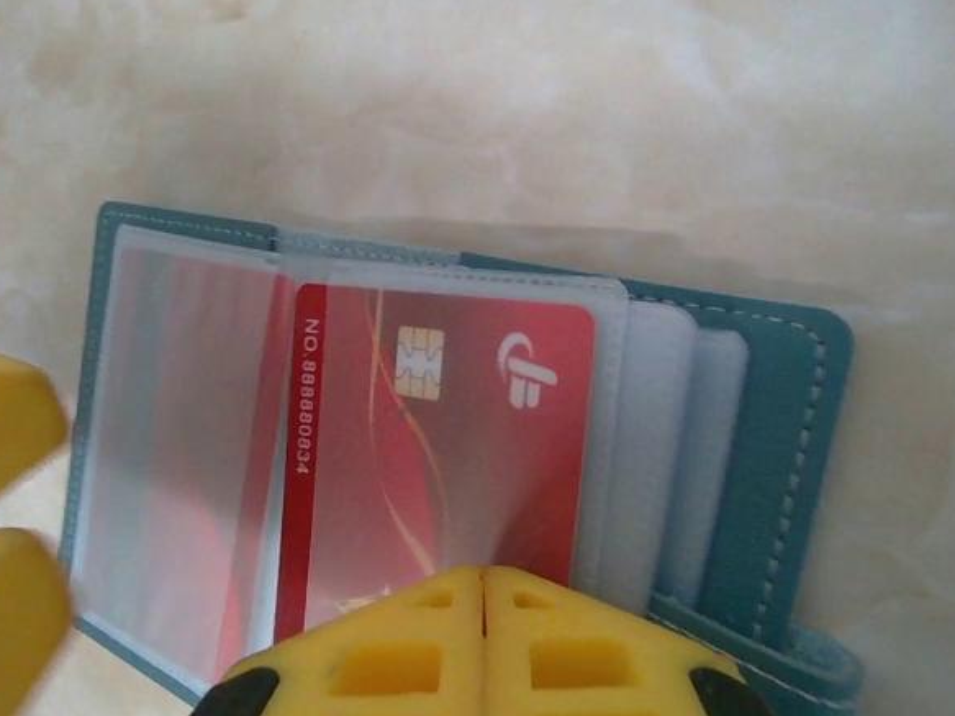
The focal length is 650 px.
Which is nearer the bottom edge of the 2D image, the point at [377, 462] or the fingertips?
the fingertips
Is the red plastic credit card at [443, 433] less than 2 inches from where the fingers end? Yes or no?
yes
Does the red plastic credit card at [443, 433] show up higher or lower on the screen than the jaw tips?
higher
